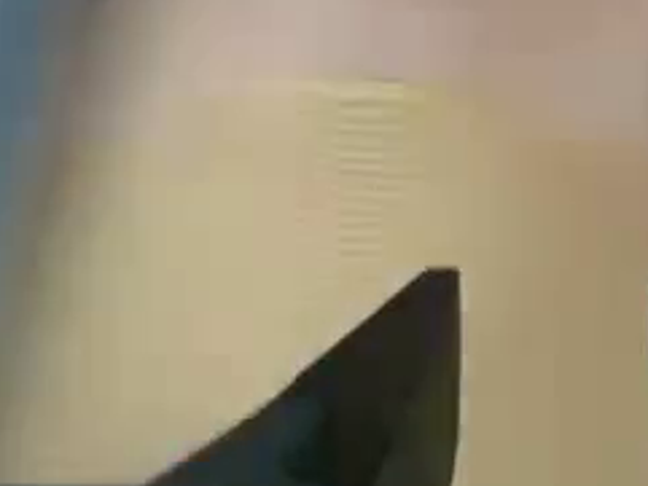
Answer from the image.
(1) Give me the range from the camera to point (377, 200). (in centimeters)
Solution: 32.0 centimeters
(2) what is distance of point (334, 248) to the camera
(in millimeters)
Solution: 329 millimeters
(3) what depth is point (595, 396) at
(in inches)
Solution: 12.2 inches
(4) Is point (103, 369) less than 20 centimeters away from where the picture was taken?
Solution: No
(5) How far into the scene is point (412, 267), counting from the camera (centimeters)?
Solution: 32.1 centimeters
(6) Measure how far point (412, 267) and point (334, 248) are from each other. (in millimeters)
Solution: 30 millimeters
